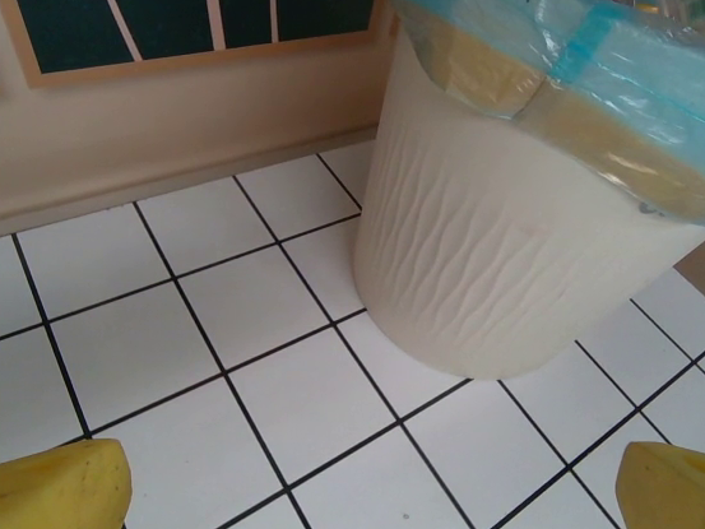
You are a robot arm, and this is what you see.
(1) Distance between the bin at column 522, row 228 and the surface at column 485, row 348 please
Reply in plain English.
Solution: Straight-line distance, the bin at column 522, row 228 to the surface at column 485, row 348: 129 mm.
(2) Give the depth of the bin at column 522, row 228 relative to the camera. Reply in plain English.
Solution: The bin at column 522, row 228 sits 290 mm from the camera.
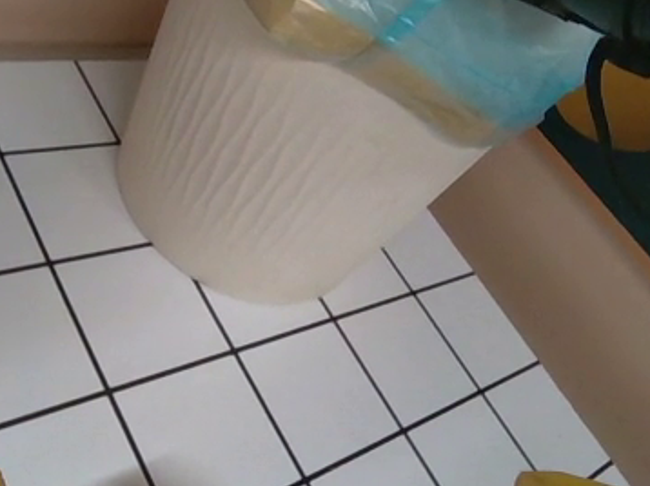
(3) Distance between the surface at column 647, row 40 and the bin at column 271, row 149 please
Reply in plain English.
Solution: Straight-line distance, the surface at column 647, row 40 to the bin at column 271, row 149: 227 mm.
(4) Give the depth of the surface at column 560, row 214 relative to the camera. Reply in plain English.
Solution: The surface at column 560, row 214 sits 712 mm from the camera.
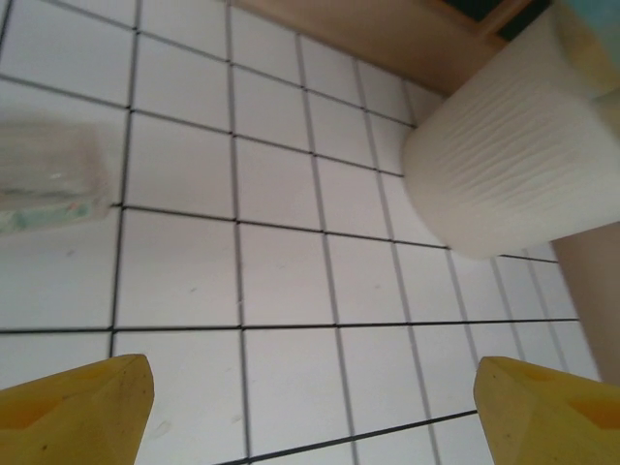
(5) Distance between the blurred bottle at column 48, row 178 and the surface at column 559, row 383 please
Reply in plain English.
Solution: Straight-line distance, the blurred bottle at column 48, row 178 to the surface at column 559, row 383: 337 mm.
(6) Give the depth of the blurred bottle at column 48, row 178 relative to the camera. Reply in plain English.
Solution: The blurred bottle at column 48, row 178 sits 291 mm from the camera.
